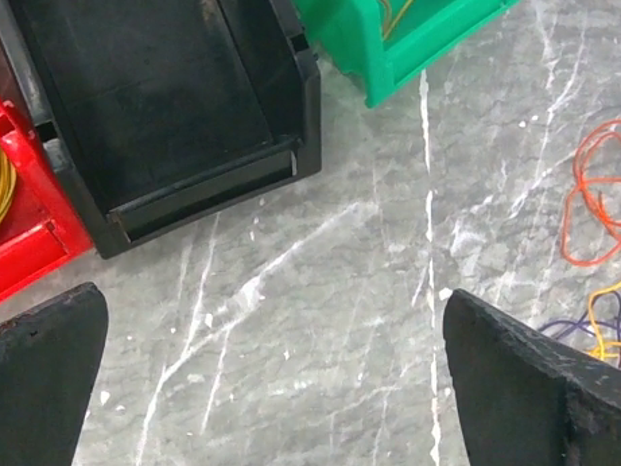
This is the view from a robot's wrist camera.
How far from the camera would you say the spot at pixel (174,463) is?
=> Roughly 0.315 meters from the viewpoint.
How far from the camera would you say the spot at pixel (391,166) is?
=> Roughly 0.352 meters from the viewpoint.
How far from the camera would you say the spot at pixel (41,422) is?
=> Roughly 0.110 meters from the viewpoint.
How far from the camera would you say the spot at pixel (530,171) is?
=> Roughly 0.380 meters from the viewpoint.
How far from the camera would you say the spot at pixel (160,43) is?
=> Roughly 0.313 meters from the viewpoint.
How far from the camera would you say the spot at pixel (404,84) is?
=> Roughly 0.321 meters from the viewpoint.
